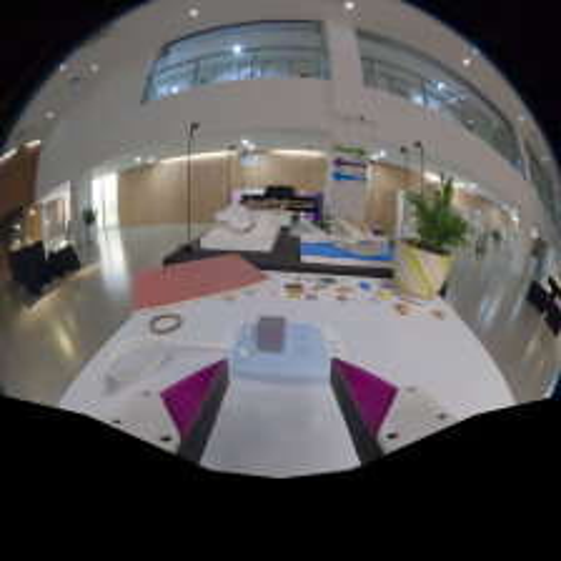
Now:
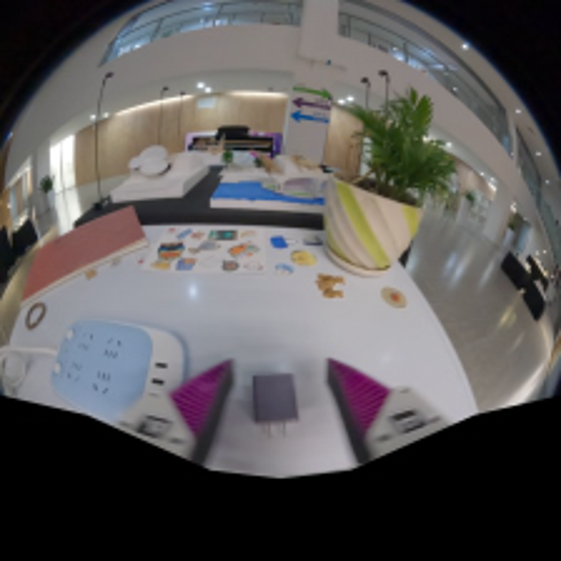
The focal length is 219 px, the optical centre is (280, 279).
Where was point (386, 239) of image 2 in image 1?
[432, 278]
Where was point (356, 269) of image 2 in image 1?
[415, 299]
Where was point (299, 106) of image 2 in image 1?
[339, 166]
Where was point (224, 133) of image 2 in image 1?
[272, 193]
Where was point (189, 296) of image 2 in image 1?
[324, 314]
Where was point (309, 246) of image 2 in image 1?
[383, 288]
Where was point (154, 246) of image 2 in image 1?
[279, 284]
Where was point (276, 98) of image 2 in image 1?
[315, 157]
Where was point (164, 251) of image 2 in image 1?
[290, 288]
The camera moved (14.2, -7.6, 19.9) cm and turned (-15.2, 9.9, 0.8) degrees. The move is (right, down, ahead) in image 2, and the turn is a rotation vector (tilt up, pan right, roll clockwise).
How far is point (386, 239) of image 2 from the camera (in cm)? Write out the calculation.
Match in image 1: (432, 278)
Lens distortion: too large to triangulate
Depth ≈ 30.0 cm
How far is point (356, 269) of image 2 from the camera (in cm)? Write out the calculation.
Match in image 1: (415, 299)
Lens distortion: too large to triangulate
Depth ≈ 36.1 cm
